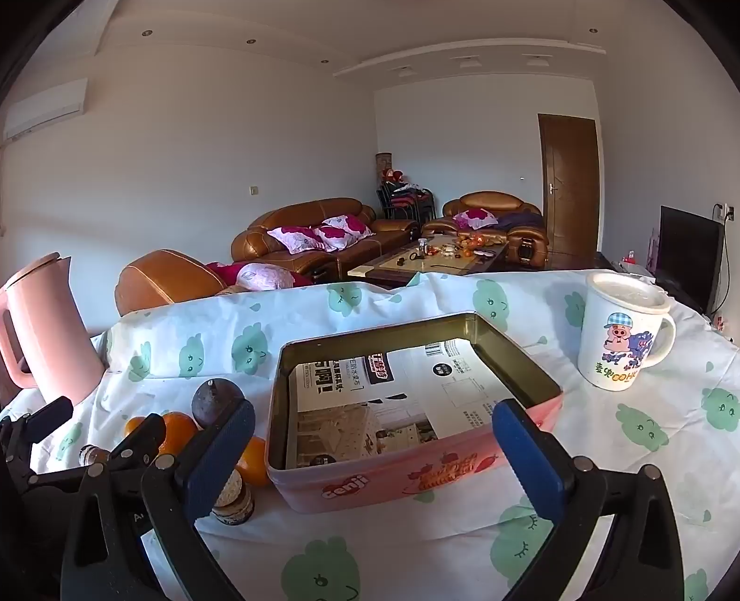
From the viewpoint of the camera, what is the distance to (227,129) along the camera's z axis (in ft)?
7.229

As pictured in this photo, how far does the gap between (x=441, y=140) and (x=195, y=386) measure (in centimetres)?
454.0

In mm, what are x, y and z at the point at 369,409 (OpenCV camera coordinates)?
(-1, 93, 234)

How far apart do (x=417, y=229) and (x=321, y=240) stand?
1.570m

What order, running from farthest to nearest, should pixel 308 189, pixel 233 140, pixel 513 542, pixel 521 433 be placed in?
pixel 308 189, pixel 233 140, pixel 513 542, pixel 521 433

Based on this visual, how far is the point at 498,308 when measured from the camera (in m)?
0.311

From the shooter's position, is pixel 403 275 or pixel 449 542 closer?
pixel 449 542

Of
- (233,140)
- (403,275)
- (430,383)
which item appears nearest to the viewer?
(430,383)

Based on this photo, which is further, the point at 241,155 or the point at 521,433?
the point at 241,155

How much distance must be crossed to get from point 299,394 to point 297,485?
0.127m

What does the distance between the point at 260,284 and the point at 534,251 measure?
2826mm

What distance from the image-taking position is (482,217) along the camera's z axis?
3.230 meters

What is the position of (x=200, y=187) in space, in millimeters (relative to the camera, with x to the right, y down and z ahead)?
(-1517, -1036, 2121)

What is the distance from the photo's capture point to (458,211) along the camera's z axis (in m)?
3.721

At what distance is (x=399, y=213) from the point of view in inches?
157.71

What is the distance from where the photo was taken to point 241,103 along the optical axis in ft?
7.358

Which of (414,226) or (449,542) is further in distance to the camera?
(414,226)

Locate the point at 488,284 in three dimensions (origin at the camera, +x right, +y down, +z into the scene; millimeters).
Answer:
(140, -21, 322)

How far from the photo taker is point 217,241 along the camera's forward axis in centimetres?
237.0

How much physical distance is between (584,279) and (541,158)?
13.463 ft

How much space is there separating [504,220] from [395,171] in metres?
1.865

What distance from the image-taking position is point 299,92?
9.255 feet

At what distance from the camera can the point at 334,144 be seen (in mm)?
3487
